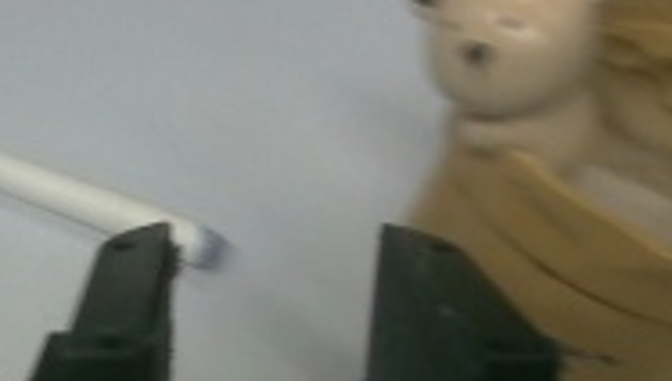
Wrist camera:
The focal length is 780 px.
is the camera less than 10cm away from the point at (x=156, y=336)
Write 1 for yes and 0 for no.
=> 1
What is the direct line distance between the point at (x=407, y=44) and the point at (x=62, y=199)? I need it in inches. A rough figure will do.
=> 5in
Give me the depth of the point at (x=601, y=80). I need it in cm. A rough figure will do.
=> 20cm
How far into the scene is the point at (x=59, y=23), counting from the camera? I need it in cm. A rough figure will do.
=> 28cm
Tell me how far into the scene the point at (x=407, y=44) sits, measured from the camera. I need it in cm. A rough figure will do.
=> 27cm
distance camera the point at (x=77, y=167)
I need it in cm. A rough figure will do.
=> 24cm
